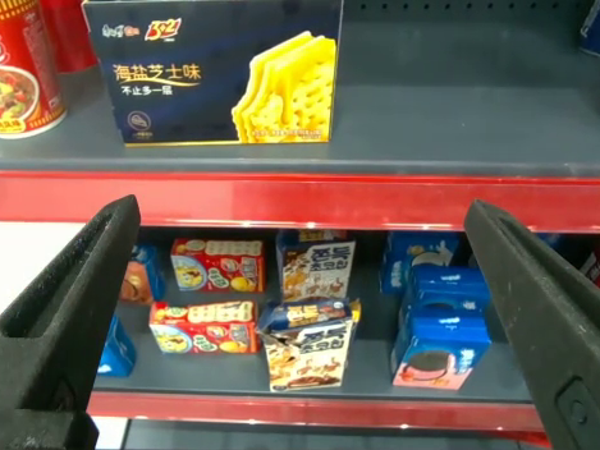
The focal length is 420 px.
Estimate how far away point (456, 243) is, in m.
0.627
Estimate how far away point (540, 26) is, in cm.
46.9
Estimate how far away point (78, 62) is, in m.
0.410
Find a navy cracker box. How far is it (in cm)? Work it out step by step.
Position in the image: (220, 65)
Opposite edges: (102, 72), (334, 72)
Apparent size = 334 − 102 = 232 px
Physical size ≈ 15.7 cm
Distance = focal length × physical size / apparent size = 420 × 15.7 / 232 = 28.4 cm
